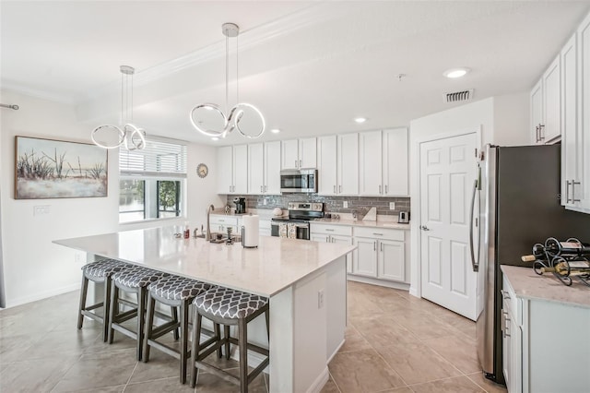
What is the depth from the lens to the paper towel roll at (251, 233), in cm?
250.0
